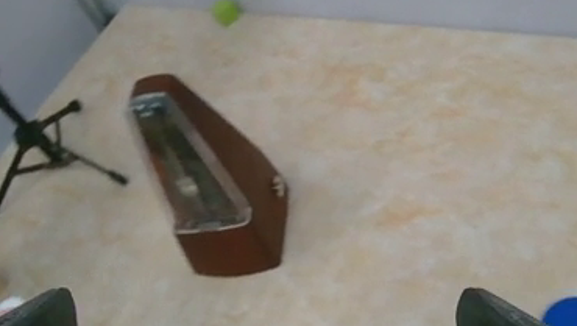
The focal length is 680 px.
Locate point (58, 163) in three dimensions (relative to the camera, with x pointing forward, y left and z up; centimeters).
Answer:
(82.4, 28.1, -0.1)

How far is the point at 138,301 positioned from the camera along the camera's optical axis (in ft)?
2.177

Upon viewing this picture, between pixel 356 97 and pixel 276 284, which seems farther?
pixel 356 97

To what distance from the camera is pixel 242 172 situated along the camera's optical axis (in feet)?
1.965

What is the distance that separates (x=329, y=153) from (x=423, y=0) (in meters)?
0.206

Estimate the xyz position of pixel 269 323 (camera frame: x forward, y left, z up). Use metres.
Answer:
(0.597, 0.017, -0.144)

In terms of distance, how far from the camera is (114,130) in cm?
84.9

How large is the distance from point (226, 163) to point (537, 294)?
0.904 ft

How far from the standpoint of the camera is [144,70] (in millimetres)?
910

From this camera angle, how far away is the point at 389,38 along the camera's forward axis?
786mm

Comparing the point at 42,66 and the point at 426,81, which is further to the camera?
the point at 42,66

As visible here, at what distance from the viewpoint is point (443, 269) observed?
1.878 feet

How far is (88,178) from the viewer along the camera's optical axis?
809mm

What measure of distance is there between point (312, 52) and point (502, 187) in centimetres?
30.8

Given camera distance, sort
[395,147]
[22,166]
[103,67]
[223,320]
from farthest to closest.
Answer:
[103,67] > [22,166] > [395,147] > [223,320]

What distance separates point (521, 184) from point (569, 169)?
0.043 metres

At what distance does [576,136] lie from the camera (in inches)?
24.17

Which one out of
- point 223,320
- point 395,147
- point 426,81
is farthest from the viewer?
point 426,81

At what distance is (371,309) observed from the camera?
0.570 m

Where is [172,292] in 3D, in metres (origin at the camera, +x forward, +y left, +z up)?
(0.656, 0.114, -0.128)

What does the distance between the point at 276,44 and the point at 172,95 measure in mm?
339

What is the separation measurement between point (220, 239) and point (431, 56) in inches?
12.37
